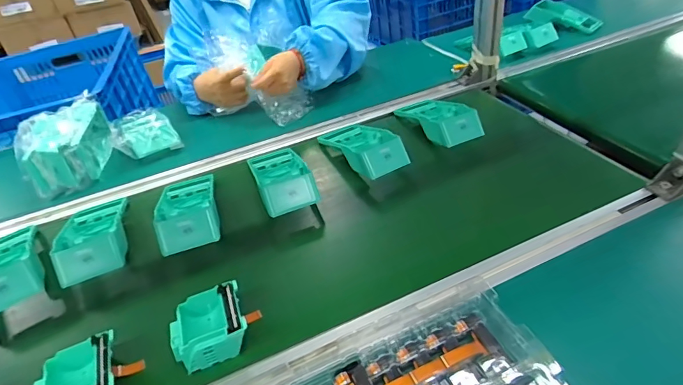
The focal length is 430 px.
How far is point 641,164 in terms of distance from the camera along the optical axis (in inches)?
29.94

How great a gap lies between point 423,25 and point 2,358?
203.3 centimetres

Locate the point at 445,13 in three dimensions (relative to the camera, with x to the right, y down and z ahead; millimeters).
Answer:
(514, -884, 2112)

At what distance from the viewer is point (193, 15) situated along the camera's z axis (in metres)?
1.088

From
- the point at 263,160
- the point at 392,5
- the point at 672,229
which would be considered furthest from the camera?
the point at 392,5

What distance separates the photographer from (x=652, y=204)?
0.592 meters

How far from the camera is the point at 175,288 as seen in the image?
58.6 cm

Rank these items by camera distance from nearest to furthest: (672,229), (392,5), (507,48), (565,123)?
(672,229)
(565,123)
(507,48)
(392,5)

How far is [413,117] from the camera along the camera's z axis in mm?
810

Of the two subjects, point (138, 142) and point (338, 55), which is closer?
point (138, 142)

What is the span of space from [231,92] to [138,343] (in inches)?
22.15

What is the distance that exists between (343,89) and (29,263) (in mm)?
739

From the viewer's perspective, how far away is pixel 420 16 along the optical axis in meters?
2.083

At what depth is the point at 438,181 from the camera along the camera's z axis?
3.156 feet

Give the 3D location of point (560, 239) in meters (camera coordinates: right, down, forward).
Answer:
(0.291, 0.062, 0.569)

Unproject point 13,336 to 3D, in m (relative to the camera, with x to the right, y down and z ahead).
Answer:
(-0.407, 0.178, 0.548)

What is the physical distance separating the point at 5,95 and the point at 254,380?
164.7 cm

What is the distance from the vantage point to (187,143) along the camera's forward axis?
0.974 meters

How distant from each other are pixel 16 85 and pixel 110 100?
771 mm

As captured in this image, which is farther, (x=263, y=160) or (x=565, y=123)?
(x=565, y=123)

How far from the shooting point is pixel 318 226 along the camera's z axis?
646 millimetres

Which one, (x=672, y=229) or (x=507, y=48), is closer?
(x=672, y=229)

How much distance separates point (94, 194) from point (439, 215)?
2.455ft
